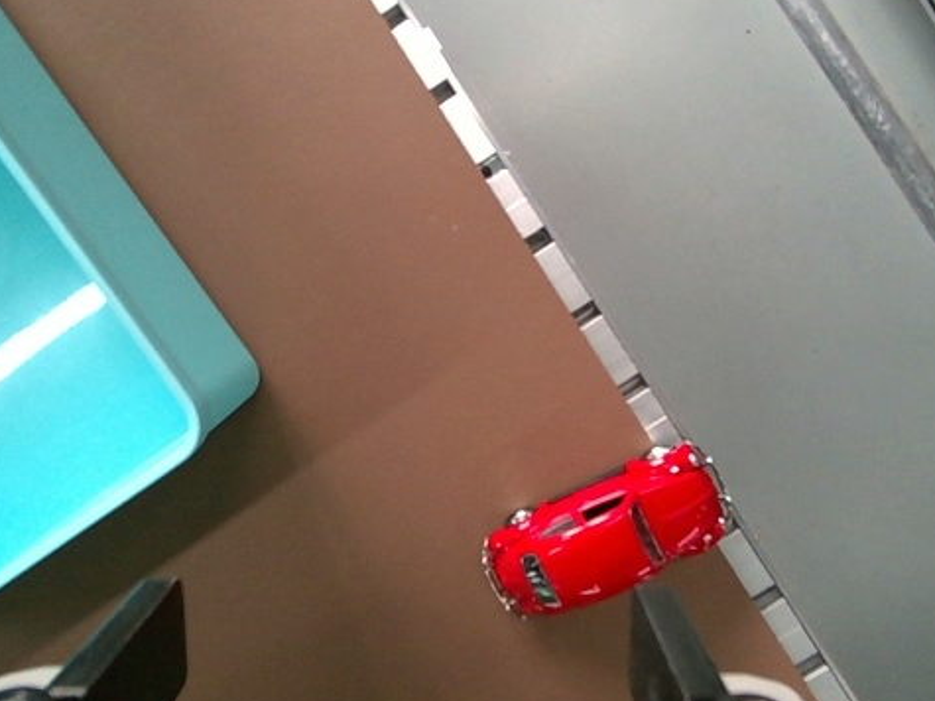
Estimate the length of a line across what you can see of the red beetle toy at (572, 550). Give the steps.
True span ~ 11.2 cm
Edge pixels: (492, 588), (717, 483)
Span in pixels = sqrt((717 - 492)**2 + (588 - 483)**2) = 248 px
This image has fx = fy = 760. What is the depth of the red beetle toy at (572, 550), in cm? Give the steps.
Depth = focal length * true span / span in pixels = 760 * 11.2 / 248 = 34.3 cm
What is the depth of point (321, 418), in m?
0.357
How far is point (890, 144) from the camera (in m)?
1.058
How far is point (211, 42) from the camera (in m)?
0.344
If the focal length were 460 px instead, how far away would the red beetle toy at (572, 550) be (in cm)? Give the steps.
Depth = focal length * true span / span in pixels = 460 * 11.2 / 248 = 20.8 cm
